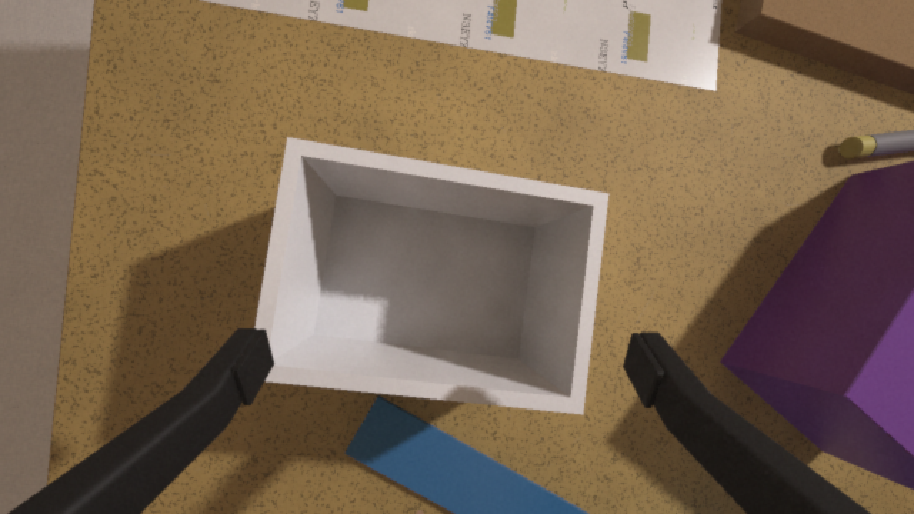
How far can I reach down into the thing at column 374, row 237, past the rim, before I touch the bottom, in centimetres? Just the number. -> 6.5
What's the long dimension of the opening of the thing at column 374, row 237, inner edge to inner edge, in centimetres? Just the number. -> 10.2
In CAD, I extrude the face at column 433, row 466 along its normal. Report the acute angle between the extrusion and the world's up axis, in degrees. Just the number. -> 0
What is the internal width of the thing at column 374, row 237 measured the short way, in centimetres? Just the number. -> 6.8
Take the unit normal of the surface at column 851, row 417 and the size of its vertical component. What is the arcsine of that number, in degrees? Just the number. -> 0
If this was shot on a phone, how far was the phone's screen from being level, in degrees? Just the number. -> 8
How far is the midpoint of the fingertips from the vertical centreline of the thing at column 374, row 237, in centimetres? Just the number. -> 1.8
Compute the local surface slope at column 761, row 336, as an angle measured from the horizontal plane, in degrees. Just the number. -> 90
